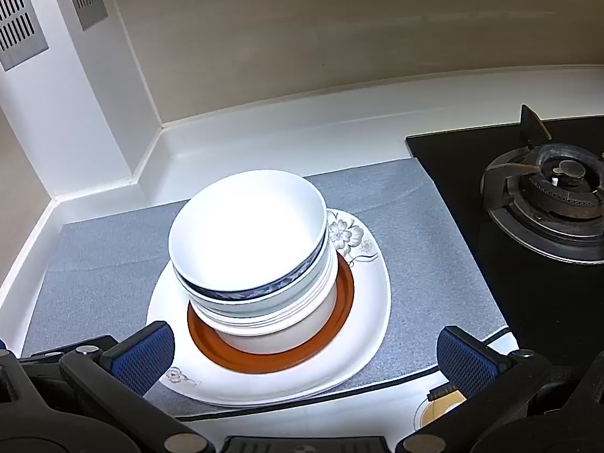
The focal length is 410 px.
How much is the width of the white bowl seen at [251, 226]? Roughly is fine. about 11cm
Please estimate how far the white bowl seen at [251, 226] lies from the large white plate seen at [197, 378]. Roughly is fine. about 12cm
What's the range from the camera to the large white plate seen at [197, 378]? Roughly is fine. about 29cm
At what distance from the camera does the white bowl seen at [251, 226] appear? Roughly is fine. about 30cm
